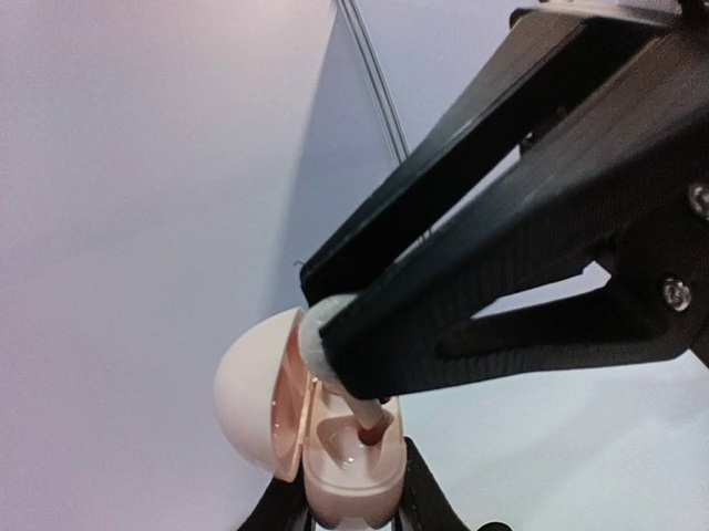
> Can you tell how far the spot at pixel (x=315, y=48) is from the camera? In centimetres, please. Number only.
70.2
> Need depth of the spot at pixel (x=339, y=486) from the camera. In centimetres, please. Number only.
6.1
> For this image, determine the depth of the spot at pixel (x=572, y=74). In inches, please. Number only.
2.2
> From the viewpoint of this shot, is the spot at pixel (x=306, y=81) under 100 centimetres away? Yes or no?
yes
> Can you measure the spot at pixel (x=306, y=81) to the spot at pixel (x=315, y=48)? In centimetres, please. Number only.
9.8
